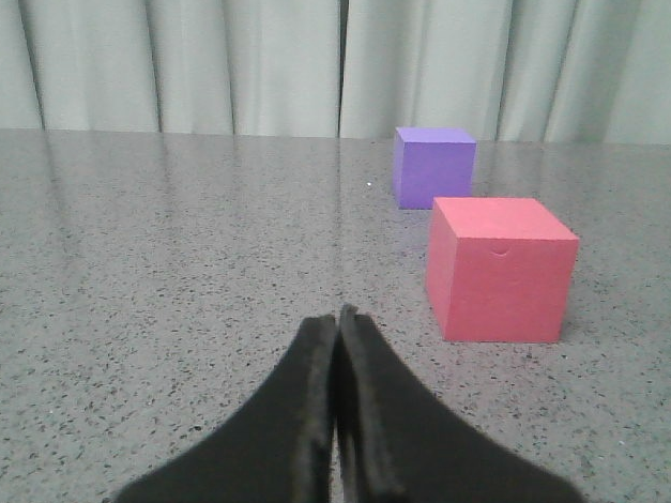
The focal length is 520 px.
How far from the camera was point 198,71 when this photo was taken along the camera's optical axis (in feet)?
2.17

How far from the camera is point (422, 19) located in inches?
25.49

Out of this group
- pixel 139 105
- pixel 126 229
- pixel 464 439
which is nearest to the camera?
pixel 464 439

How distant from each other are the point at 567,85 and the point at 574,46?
0.05 meters

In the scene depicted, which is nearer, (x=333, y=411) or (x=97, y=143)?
(x=333, y=411)

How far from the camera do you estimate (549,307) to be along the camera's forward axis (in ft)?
0.89

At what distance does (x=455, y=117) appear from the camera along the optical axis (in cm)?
69.0

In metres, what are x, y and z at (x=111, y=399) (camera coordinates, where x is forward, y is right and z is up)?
(0.236, -0.098, -0.065)

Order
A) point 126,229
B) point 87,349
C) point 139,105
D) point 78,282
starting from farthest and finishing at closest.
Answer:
point 139,105 → point 126,229 → point 78,282 → point 87,349

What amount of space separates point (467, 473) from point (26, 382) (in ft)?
0.79

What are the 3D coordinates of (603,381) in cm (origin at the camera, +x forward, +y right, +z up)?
(25.5, 12.7, -6.2)

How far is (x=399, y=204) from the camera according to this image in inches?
18.16

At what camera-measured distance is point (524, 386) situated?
9.83 inches

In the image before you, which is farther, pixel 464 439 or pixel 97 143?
pixel 97 143

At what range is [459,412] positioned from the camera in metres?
0.23

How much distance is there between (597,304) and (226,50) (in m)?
0.54

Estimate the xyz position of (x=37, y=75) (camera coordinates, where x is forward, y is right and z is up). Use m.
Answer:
(0.672, -0.383, 0.227)

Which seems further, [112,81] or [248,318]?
[112,81]

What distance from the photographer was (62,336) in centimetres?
27.7

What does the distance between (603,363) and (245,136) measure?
1.809 ft

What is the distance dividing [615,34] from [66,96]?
2.314 ft

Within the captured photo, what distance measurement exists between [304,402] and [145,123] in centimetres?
69.1

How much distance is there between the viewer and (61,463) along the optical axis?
20.3 cm
